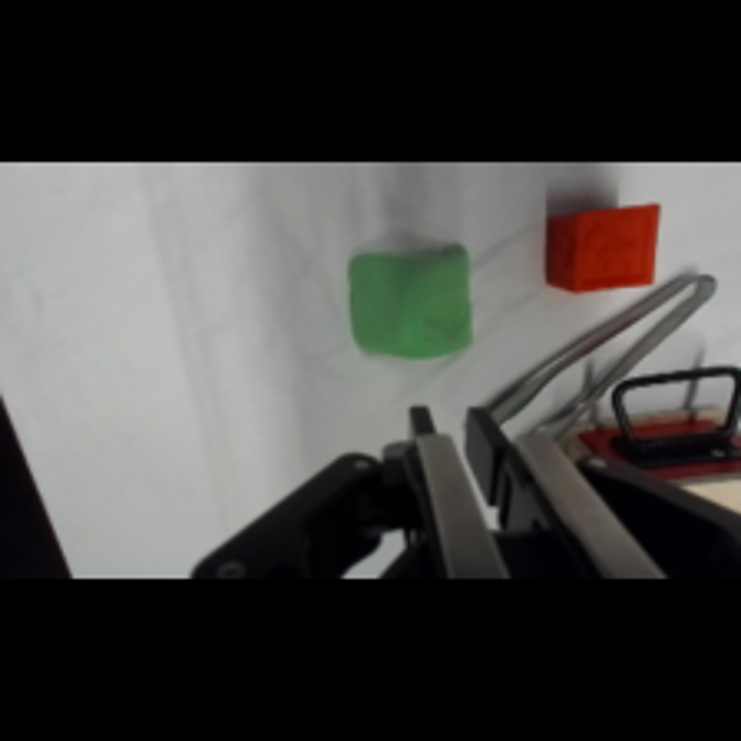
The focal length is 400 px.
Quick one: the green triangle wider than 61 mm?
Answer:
yes
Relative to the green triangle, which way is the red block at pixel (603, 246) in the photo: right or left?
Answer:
right
